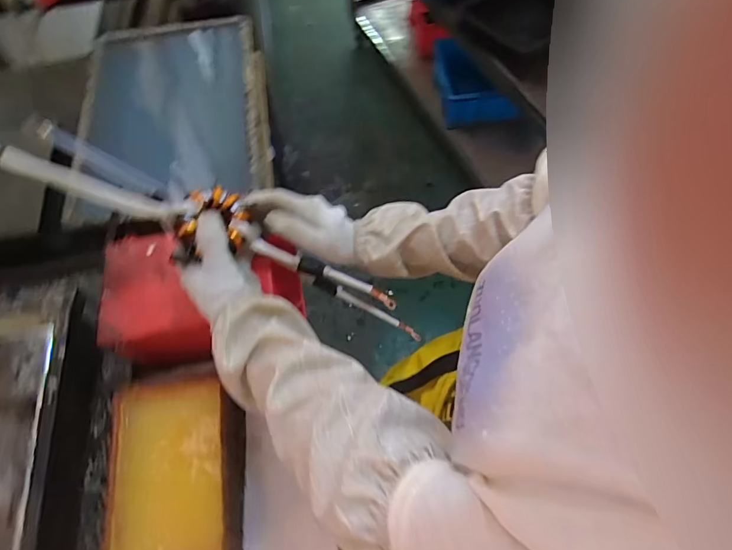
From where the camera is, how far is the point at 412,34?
68.96 inches

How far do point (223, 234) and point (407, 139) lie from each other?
1269 millimetres

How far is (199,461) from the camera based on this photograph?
1.610 ft

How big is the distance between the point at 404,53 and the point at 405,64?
0.057 metres

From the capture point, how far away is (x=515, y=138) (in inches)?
60.06

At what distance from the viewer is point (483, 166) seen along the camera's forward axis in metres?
1.555

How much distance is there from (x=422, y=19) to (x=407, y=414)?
176.5 centimetres

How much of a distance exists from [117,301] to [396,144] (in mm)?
1284

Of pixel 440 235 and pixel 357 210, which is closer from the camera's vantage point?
pixel 440 235

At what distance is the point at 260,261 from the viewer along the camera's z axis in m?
0.512

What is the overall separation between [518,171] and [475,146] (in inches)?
6.72

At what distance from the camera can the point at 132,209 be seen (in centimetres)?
43.5

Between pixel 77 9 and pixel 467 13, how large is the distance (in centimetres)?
102.0

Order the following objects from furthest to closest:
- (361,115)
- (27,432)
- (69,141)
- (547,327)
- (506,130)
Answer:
1. (361,115)
2. (506,130)
3. (27,432)
4. (69,141)
5. (547,327)

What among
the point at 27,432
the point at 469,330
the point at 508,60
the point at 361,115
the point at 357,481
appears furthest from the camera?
the point at 361,115

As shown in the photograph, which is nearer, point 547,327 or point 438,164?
point 547,327

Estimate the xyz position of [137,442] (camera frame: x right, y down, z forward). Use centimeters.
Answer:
(-25.8, 18.8, 48.7)

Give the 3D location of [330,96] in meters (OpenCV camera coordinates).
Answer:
(-0.164, -0.825, 1.953)

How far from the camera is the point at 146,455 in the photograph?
1.585 feet

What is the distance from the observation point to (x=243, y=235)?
47.9 cm

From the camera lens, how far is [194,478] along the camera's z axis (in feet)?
1.576

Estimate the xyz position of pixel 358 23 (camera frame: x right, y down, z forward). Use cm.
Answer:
(-3.6, -117.0, 196.2)

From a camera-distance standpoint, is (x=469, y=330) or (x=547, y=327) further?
(x=469, y=330)
